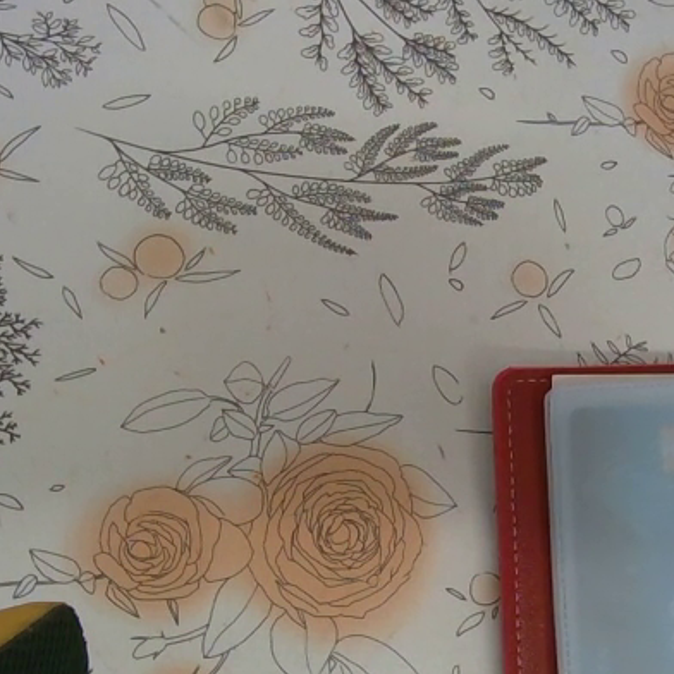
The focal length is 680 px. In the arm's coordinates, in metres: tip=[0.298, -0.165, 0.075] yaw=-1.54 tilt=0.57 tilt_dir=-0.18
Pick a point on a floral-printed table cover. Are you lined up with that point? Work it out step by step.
Floral-printed table cover: pixel (210, 239)
Where the gripper would land: (368, 563)
Error right in the picture ≈ -0.037 m
Error up in the picture ≈ 0.077 m
Picture right, in the arm's axes = (cos(yaw), sin(yaw)) = (cos(-1.54), sin(-1.54)) = (0.031, -1.000)
Picture up, in the arm's axes = (-sin(yaw), cos(yaw)) = (1.000, 0.031)
Move = error right · picture right + error up · picture up = -0.037 · (0.031, -1.000) + 0.077 · (1.000, 0.031) = (0.076, 0.039) m
Target = tip + move = (0.298, -0.165) + (0.076, 0.039) = (0.374, -0.126) m
Distance to move = √(0.076² + 0.039²) = 0.085 m
Lined up (within 0.02 m)? 0.085 ≥ 0.02, so no
